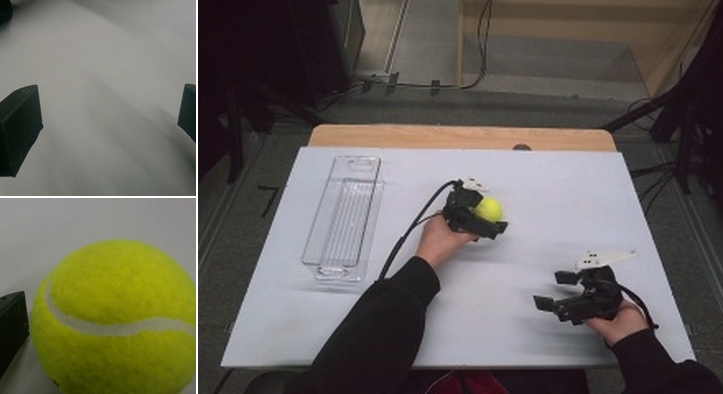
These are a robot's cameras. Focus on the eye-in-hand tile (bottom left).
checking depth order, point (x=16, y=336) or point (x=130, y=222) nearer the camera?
Point (x=16, y=336).
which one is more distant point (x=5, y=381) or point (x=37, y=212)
Point (x=37, y=212).
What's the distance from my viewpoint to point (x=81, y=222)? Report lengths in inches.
About 6.0 inches.
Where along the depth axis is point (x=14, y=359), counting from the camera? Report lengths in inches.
About 3.7 inches.
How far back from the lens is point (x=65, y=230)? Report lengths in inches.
About 5.7 inches.
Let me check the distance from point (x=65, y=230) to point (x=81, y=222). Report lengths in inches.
About 0.7 inches.
